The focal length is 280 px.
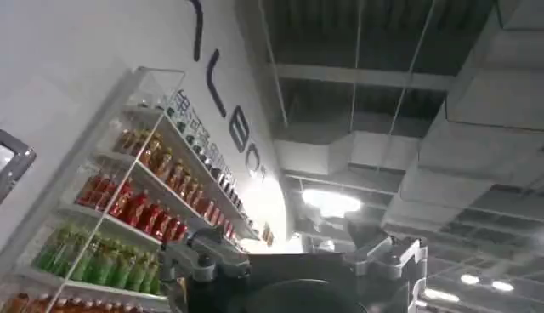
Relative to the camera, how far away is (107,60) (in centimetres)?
149.6

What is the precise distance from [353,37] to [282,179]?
263.5cm

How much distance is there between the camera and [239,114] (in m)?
3.067

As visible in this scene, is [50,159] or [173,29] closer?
[50,159]

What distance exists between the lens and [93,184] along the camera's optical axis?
138.6 cm

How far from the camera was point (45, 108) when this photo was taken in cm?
124.2

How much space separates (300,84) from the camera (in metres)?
3.816

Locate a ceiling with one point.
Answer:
(407, 102)

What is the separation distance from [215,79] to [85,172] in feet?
4.671

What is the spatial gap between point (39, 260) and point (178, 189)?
764 mm

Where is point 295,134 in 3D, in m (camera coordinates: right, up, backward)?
(0.308, 0.369, -3.984)

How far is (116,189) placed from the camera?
4.484ft

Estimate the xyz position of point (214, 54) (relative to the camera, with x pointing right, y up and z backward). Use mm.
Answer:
(-524, 934, -2444)

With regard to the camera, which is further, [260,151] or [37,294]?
[260,151]

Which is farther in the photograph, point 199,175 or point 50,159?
point 199,175

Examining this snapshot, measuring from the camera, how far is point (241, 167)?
3.303m

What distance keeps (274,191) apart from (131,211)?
3299 millimetres

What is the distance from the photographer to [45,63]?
121.9cm
